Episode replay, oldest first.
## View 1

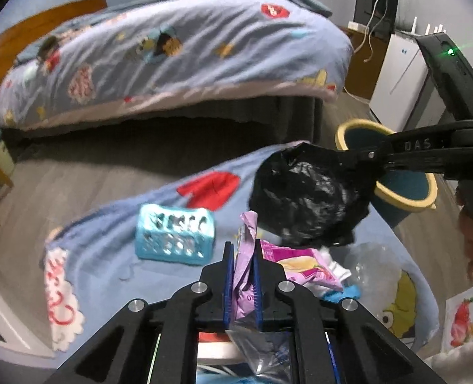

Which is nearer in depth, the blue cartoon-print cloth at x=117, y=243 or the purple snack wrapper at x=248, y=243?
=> purple snack wrapper
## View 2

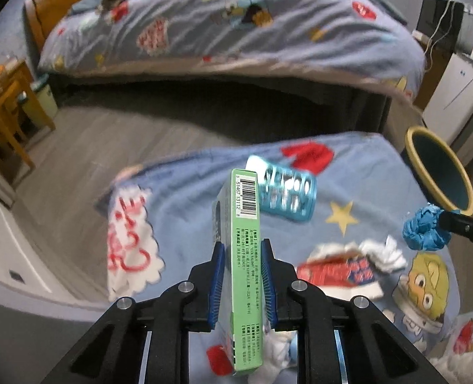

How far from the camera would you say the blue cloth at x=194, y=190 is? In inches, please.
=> 10.2
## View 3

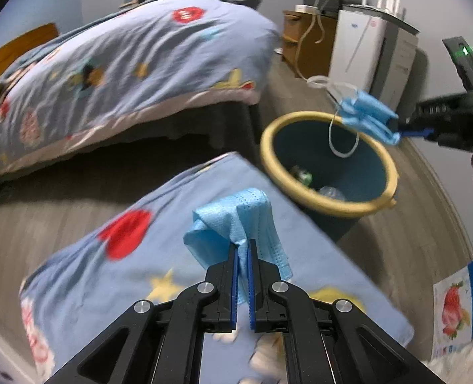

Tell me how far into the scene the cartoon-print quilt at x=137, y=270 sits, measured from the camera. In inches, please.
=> 9.2
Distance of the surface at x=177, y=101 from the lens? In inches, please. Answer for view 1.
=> 19.1
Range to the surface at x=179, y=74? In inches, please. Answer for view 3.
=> 13.7
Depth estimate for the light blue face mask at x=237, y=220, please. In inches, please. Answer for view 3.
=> 4.4
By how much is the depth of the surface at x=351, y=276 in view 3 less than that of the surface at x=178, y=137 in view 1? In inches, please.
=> 21.2
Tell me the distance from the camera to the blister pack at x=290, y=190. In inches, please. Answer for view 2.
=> 10.0
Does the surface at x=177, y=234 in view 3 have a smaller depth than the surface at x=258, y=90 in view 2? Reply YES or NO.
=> YES
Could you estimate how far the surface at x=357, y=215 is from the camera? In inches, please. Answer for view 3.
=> 9.9
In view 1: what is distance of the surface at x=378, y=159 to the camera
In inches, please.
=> 5.7
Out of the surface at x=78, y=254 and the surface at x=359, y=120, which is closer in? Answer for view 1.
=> surface at x=78, y=254
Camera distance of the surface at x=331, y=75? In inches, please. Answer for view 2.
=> 15.3
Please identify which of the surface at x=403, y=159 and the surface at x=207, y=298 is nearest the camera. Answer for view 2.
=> surface at x=207, y=298
